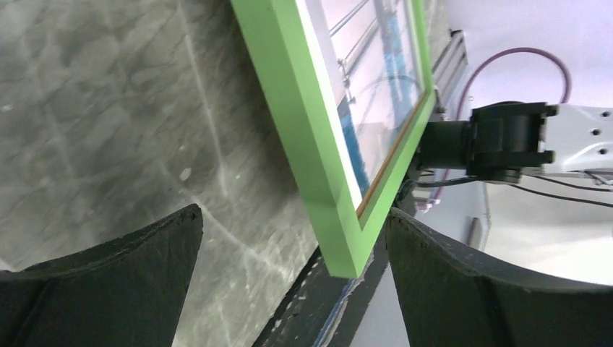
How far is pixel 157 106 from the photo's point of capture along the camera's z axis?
17.0 centimetres

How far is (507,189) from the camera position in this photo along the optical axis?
2.948 ft

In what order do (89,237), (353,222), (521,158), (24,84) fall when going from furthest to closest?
(521,158) > (353,222) > (89,237) > (24,84)

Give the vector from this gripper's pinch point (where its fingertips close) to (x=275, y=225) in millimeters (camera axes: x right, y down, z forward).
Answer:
(-18, 21, 93)

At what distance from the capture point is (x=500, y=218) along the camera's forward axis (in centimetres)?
98.3

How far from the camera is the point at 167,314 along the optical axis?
0.364ft

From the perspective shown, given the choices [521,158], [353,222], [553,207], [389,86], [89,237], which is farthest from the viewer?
[553,207]

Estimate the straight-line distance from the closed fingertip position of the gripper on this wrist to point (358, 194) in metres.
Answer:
0.07

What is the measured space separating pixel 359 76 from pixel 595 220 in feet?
3.32

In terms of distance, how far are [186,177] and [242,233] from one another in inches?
2.30

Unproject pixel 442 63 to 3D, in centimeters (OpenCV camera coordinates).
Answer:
(22.1, -18.2, 50.2)

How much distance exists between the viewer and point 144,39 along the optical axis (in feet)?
0.53

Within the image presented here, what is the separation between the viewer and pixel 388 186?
249 millimetres

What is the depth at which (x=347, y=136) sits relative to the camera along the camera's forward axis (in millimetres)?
199

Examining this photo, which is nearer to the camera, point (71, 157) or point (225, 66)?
point (71, 157)

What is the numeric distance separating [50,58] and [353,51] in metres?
0.17

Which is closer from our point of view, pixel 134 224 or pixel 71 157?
pixel 71 157

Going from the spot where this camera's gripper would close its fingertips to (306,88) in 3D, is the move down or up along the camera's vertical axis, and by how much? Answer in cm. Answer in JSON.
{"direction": "up", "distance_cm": 6.0}

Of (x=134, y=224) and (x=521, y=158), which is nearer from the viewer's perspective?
(x=134, y=224)

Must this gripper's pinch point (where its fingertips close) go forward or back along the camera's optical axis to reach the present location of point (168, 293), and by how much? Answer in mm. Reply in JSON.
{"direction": "back", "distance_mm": 38}

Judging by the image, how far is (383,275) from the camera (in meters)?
0.38

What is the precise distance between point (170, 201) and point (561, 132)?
14.06 inches

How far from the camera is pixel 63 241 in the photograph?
0.14m

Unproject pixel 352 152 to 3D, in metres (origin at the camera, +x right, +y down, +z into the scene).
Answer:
(0.031, -0.015, 0.207)

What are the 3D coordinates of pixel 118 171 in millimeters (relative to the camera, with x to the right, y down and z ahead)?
(-95, -2, 157)

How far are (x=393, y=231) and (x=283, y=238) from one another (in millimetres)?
132

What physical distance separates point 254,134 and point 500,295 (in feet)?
0.61
